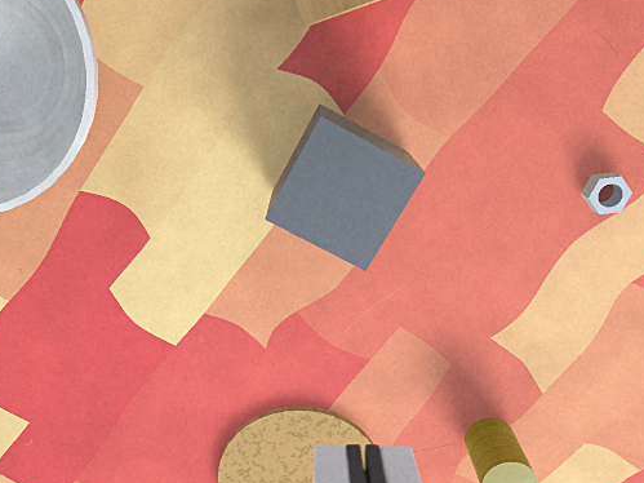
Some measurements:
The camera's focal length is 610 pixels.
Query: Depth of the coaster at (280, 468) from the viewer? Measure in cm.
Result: Around 32.0 cm
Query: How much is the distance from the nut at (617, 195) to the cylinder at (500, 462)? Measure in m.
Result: Around 0.131 m
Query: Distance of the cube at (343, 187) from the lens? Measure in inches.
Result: Around 9.1 in
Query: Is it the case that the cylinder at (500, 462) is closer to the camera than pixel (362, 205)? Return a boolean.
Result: False
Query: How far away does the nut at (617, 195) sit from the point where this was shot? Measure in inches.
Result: Around 10.9 in
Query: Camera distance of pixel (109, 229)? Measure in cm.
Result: Around 28.2 cm
